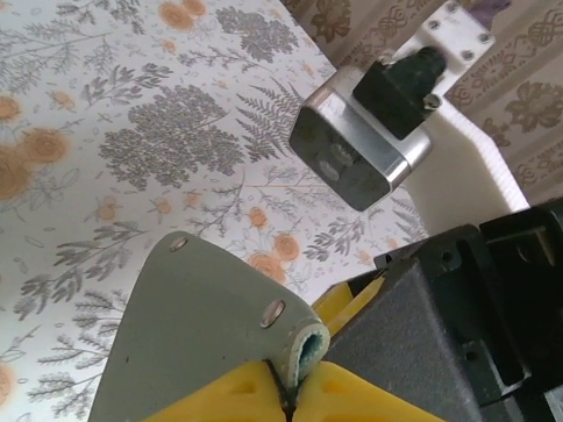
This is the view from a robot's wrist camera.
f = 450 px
The card holder at (200, 343) lies at roughly 11.5 centimeters from the camera.
Depth-wise, of point (200, 94) and point (520, 314), the nearer is point (520, 314).
The actual distance between point (520, 314) and point (533, 416) is close to 2.6 centimeters.
In camera coordinates, point (70, 34) has a depth of 40.5 centimeters.
The range from the camera to point (518, 380) is 11.6 centimeters.
The range from the camera to point (75, 186) is 33.6 centimeters.
The actual distance between point (200, 94) and the card holder at (200, 343) is close to 38.7 centimeters.
Point (533, 416) appears at a camera distance of 11.3 centimeters.
